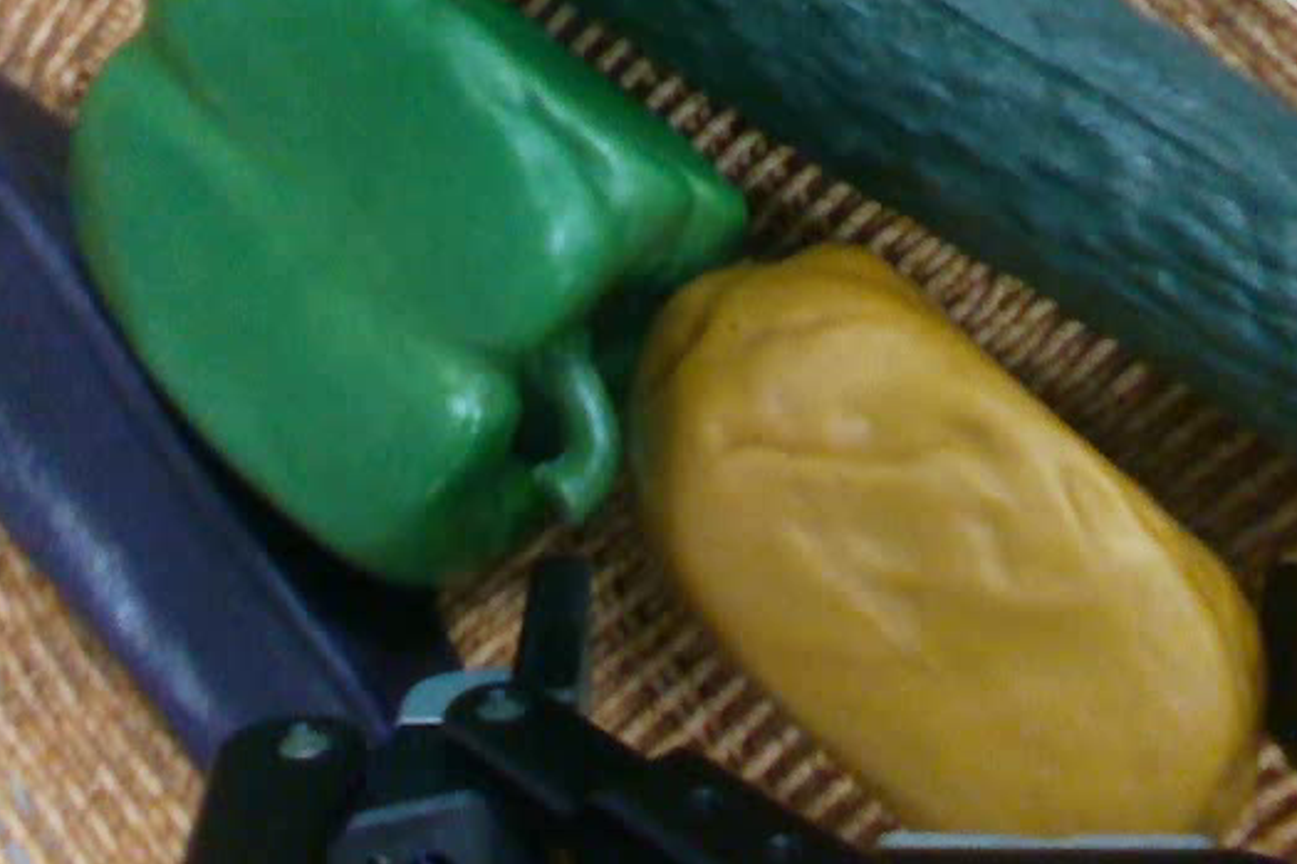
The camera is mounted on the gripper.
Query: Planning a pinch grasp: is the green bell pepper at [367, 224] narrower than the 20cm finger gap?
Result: Yes.
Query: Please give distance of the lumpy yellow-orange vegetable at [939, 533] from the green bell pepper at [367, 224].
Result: 7.7cm.
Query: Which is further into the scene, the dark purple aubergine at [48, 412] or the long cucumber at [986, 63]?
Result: The dark purple aubergine.
